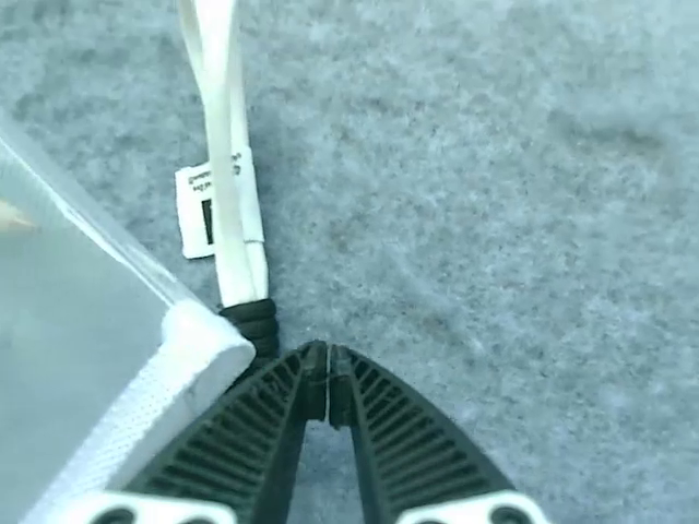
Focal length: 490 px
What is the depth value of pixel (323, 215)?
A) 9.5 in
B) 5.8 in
B)
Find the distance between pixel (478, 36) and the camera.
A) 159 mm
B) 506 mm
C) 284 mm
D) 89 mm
A)
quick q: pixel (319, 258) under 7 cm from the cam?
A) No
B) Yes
A)
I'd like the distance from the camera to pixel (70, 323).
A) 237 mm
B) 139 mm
B)
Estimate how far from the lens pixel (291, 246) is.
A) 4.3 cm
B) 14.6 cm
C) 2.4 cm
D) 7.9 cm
B)
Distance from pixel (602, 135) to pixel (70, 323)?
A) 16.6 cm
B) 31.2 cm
A)
